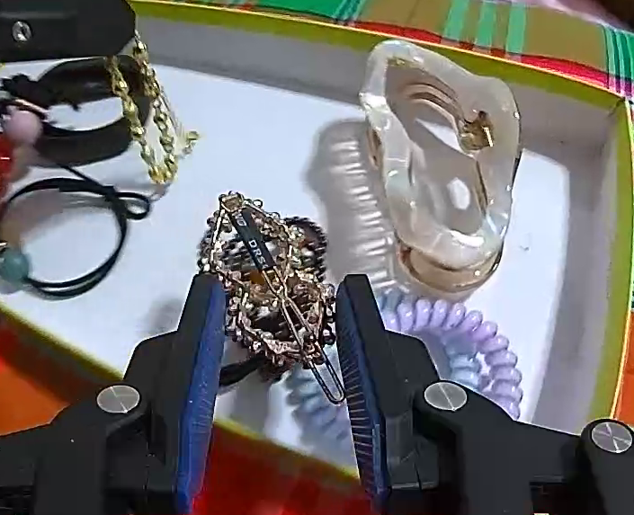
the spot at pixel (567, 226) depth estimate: 0.187 m
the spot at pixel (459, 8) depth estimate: 0.258 m
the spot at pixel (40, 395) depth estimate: 0.167 m
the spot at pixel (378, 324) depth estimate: 0.105 m
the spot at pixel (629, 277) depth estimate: 0.142 m
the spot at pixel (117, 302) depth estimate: 0.184 m
